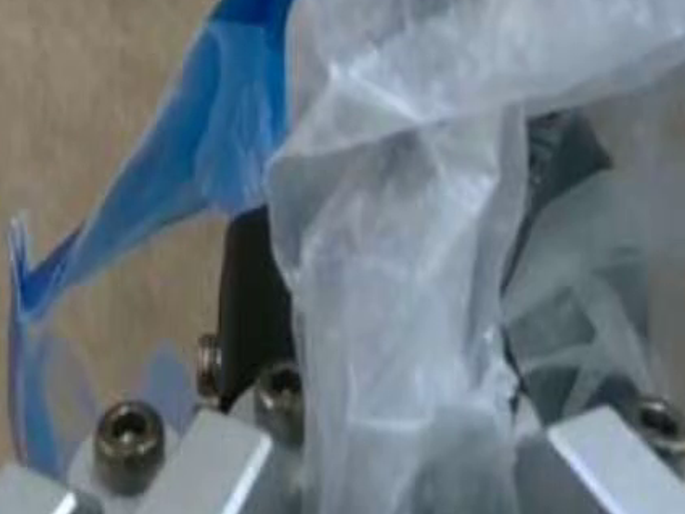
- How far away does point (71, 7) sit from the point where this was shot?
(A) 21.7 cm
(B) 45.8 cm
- (B)
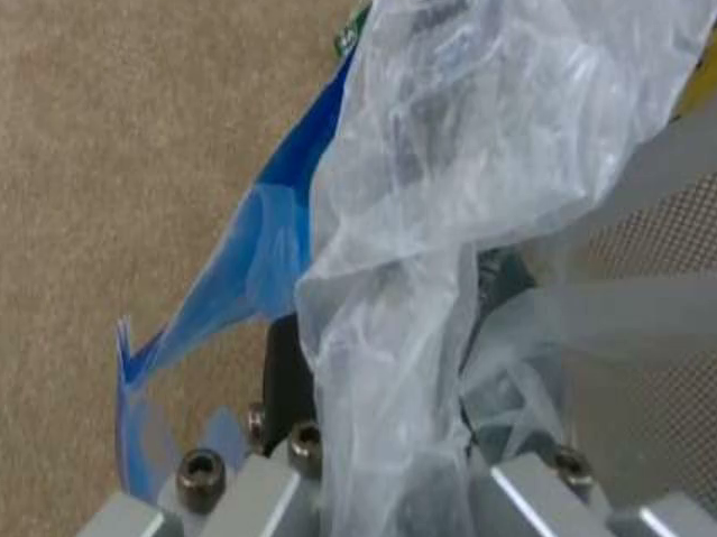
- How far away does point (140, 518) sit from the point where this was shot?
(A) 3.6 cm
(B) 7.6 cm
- (B)
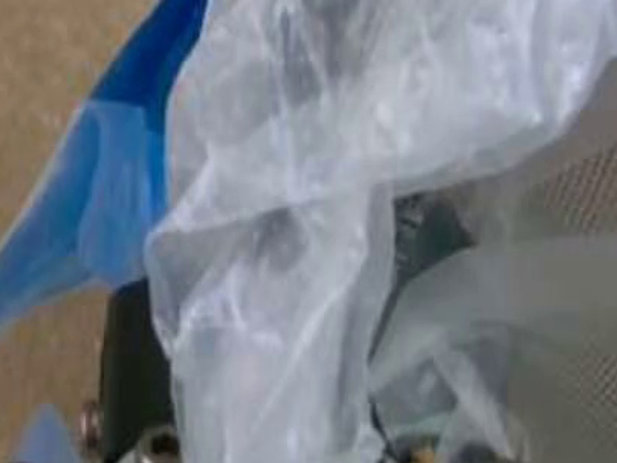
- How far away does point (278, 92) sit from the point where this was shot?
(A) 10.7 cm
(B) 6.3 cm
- (A)
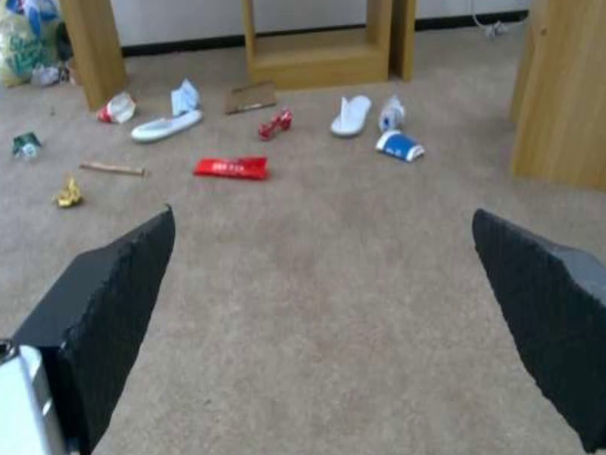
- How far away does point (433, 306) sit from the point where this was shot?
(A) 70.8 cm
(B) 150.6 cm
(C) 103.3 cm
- (A)
